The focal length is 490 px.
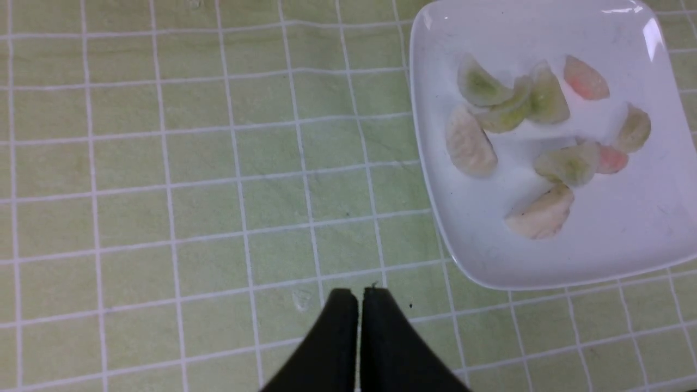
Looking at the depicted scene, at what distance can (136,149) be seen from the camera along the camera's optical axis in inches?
13.87

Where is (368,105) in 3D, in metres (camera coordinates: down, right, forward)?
(-0.077, 0.014, 0.392)

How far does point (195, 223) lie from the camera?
1.139 ft

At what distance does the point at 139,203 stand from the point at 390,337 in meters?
0.299

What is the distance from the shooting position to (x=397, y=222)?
0.375 m

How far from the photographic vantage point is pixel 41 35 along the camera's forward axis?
359mm

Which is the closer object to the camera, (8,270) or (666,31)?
(8,270)

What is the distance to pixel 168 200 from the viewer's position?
0.348 meters

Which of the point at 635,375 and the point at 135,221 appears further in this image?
the point at 635,375

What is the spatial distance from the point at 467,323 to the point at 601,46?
0.276 meters

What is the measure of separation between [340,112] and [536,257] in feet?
0.629

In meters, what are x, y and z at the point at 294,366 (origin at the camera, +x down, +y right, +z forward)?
(0.027, -0.009, 0.082)

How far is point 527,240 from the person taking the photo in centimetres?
38.9

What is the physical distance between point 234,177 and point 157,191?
5.4cm

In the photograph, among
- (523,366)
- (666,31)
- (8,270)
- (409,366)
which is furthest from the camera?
(666,31)

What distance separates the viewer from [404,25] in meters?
0.416

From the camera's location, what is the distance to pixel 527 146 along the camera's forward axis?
0.407m

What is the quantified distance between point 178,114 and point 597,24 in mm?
367

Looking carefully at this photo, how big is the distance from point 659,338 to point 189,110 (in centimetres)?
41.1

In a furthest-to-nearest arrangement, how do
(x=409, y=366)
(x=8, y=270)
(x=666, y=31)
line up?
(x=666, y=31) > (x=8, y=270) > (x=409, y=366)

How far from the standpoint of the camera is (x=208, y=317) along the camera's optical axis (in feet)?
1.098

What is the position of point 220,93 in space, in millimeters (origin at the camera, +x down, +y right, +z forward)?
(-82, -98, 373)
